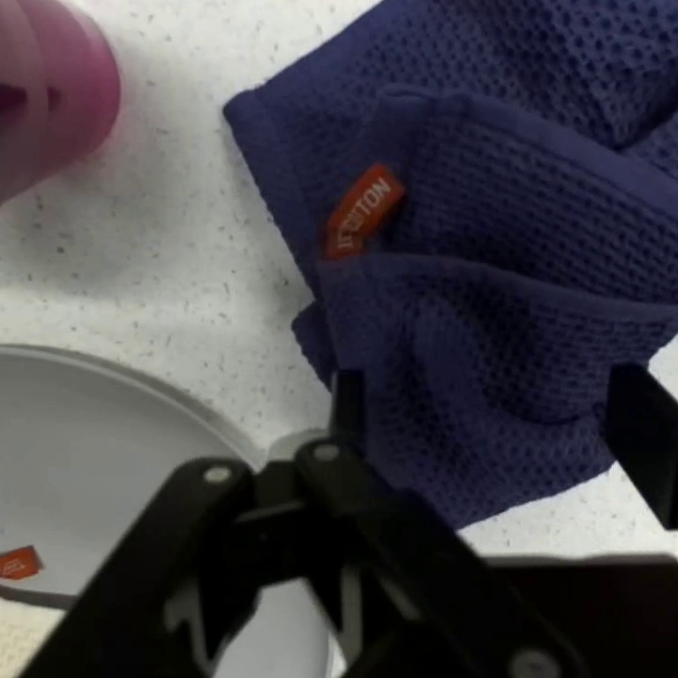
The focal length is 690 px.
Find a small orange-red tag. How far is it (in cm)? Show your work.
Location: (362, 211)
Edge pixels: (342, 200), (380, 231)
Span in pixels = sqrt((380 - 342)^2 + (231 - 200)^2) = 49 px
True span ≈ 1.5 cm
Distance = focal length * true span / span in pixels = 690 * 1.5 / 49 = 21.1 cm
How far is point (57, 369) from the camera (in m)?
0.269
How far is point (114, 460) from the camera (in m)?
0.290
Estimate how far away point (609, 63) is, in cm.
20.2
